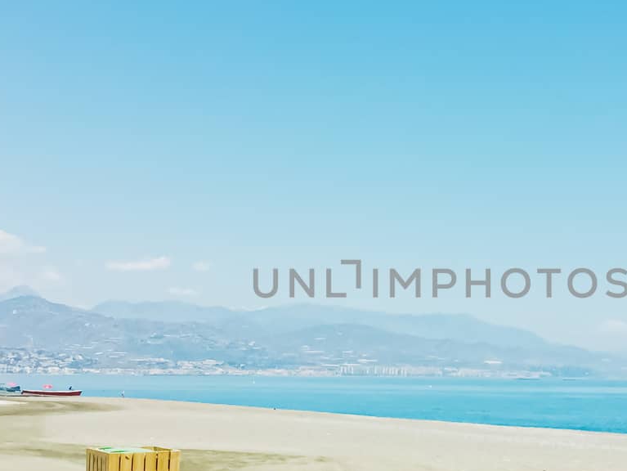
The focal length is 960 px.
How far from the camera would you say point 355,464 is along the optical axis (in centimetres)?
2220

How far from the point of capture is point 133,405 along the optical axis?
56206 millimetres

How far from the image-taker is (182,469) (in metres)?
20.8

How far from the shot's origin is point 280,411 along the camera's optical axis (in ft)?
172

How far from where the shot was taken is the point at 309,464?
22.1 m

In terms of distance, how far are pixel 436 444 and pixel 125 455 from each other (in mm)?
24884

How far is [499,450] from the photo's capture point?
30.9m

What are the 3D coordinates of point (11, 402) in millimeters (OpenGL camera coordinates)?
(-16499, -9320, -55425)

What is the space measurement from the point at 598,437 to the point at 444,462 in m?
21.1

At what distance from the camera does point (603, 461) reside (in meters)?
26.5

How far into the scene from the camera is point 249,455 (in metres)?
24.2

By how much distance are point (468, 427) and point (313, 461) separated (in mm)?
27159

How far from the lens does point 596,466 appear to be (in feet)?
79.6

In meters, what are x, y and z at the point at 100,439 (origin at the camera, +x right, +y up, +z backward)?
(-6.42, -6.28, -30.32)

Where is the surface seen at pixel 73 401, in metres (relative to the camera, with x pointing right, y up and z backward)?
(-13.92, -9.88, -58.63)
